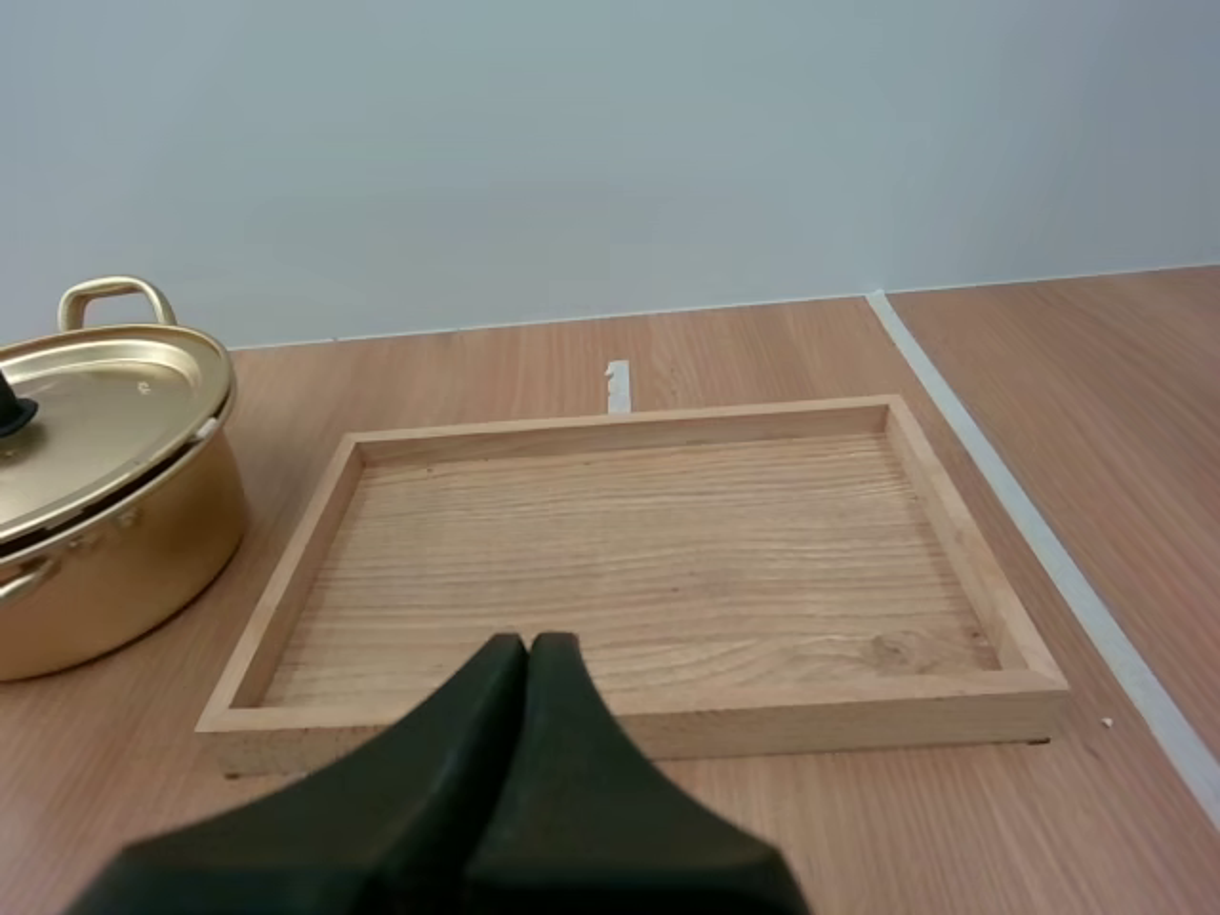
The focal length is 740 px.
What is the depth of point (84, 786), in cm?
24.1
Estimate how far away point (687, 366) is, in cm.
42.3
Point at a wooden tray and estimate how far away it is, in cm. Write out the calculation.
Position in the image: (776, 580)
Edges: (259, 603), (998, 566)
Apparent size = sqrt((998 - 259)^2 + (603 - 566)^2) = 740 px
Actual size ≈ 26.3 cm
Distance = focal length * actual size / apparent size = 740 * 26.3 / 740 = 26.3 cm
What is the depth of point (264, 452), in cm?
39.1
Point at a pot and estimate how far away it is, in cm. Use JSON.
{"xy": [121, 485], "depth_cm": 24.5}
